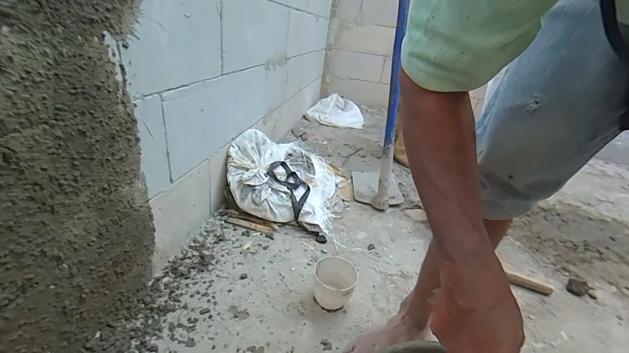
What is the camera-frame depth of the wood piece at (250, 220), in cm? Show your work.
Opposite edges: (227, 215), (278, 229)
Real size across the line of sight ≈ 16.2 cm
Size in pixels = √((278 - 227)² + (229 - 215)²) = 53 px
Focal length ≈ 290 px
Distance from the camera = focal length · real size / size in pixels = 290 · 16.2 / 53 = 88.6 cm
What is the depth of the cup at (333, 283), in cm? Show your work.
Opposite edges: (335, 256), (335, 310)
Real size across the line of sight ≈ 12.1 cm
Size in pixels = 310 - 256 = 54 px
Distance from the camera = focal length · real size / size in pixels = 290 · 12.1 / 54 = 65.0 cm
